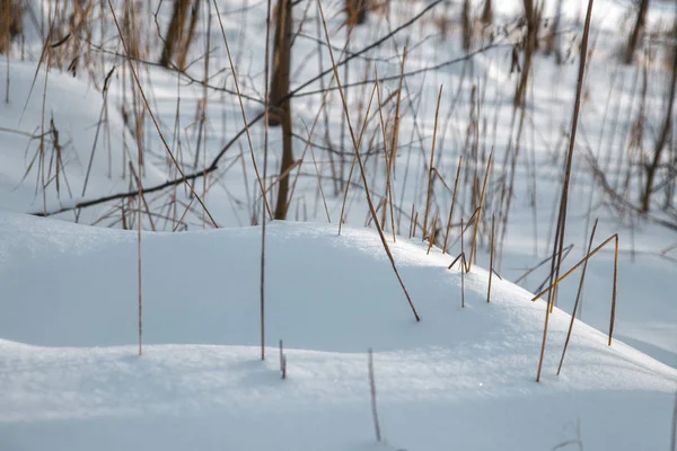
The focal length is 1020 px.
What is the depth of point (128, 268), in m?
2.429
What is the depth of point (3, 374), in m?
1.962
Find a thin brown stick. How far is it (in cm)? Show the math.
Location: (139, 274)
Edges: (139, 184), (141, 353)
Size in pixels = √((141 − 139)² + (353 − 184)²) = 169 px
True size ≈ 34.4 cm
Distance from the camera = focal length × true size ÷ size in pixels = 1020 × 34.4 ÷ 169 = 207.6 cm
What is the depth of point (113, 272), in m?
2.417
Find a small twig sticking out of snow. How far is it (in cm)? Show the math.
Location: (577, 298)
Edges: (559, 374), (598, 218)
Size in pixels = √((598 − 559)² + (374 − 218)²) = 161 px
True size ≈ 34.5 cm
Distance from the camera = focal length × true size ÷ size in pixels = 1020 × 34.5 ÷ 161 = 218.6 cm
